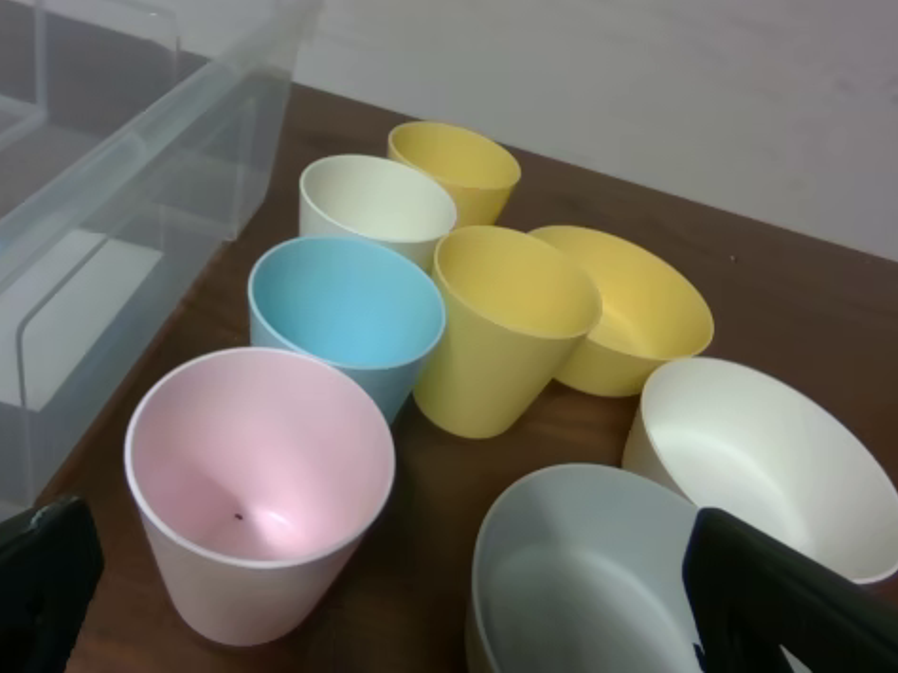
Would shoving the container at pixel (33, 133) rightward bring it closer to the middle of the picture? yes
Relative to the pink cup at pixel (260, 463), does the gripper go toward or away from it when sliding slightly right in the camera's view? away from
